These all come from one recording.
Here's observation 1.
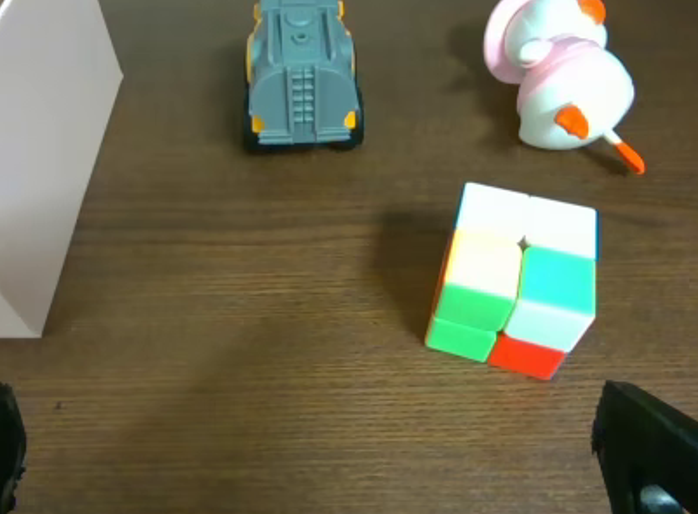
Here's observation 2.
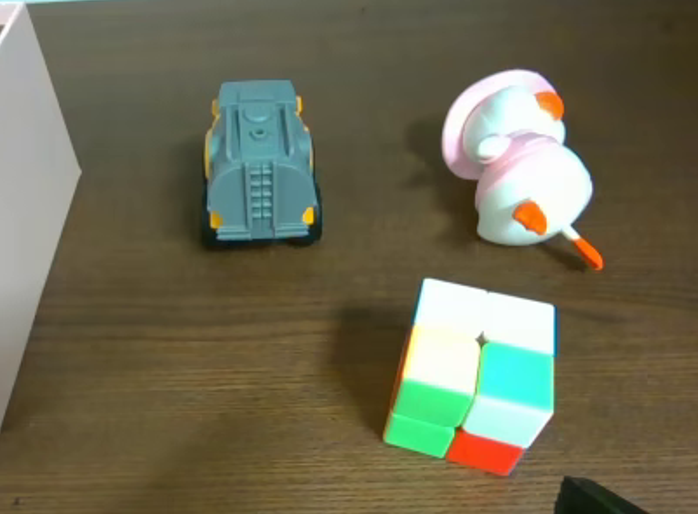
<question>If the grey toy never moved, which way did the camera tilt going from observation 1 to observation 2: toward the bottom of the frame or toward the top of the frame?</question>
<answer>toward the top of the frame</answer>
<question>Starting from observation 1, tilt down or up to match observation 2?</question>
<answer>up</answer>
